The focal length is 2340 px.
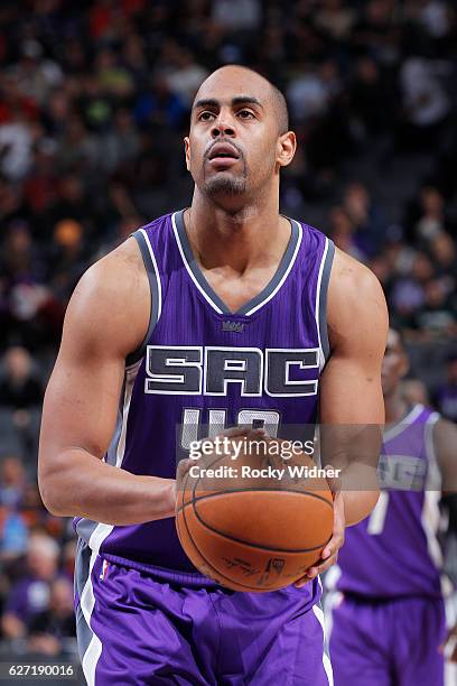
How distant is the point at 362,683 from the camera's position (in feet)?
35.6

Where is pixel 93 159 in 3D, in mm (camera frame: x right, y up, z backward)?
(-1612, 2187, -27999)

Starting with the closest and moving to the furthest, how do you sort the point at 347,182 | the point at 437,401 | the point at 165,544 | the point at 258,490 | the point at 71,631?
1. the point at 258,490
2. the point at 165,544
3. the point at 71,631
4. the point at 437,401
5. the point at 347,182

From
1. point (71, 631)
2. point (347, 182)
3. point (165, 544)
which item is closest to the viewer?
point (165, 544)

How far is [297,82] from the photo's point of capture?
28.7 meters

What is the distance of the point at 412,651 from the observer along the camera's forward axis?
36.3 ft

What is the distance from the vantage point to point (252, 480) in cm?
602

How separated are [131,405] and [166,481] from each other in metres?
0.89

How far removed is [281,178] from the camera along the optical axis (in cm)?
2702

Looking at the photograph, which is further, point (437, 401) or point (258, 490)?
point (437, 401)

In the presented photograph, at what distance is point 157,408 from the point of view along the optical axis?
7.16 meters

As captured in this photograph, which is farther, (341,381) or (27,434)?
(27,434)

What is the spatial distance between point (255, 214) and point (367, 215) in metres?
18.2

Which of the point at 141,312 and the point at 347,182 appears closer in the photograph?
the point at 141,312

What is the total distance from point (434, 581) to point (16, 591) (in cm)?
704

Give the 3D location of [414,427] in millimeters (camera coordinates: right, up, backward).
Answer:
(892, -404, -11210)

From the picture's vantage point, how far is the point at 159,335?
23.3 feet

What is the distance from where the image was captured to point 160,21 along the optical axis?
103ft

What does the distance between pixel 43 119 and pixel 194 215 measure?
2175 centimetres

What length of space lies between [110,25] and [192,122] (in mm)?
24039

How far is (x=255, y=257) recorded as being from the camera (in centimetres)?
747

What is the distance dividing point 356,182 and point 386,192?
1.26 feet

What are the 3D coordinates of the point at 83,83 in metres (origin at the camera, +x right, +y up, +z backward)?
(-1.83, 3.27, -29.56)
